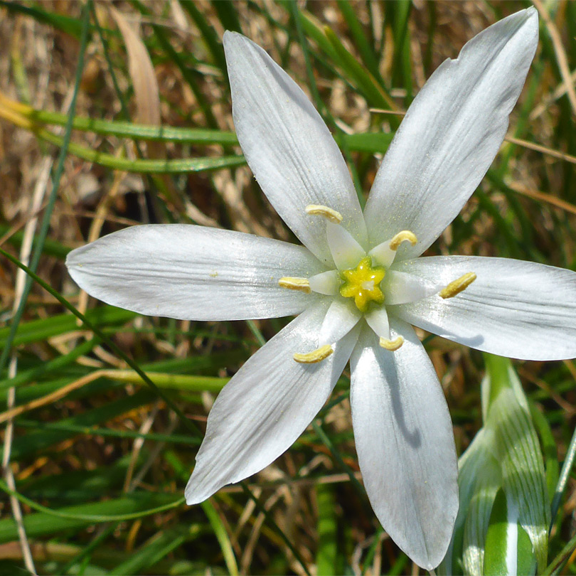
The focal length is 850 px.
point-to-point distance the white petal at (x=193, y=272)–the flower center at (x=363, y=284) (millimetres):
12
the flower center depth estimate (millimetres):
60
the surface at (x=565, y=8) or the white petal at (x=193, y=272) nearer camera:
white petal at (x=193, y=272)
depth at the surface at (x=414, y=195) (millimetres):
59
camera depth of the surface at (x=486, y=135) (millimetres):
56
the surface at (x=484, y=51) camera depth (millimetres):
56
distance the surface at (x=484, y=51) to the surface at (x=565, y=8) (millimetres):
29
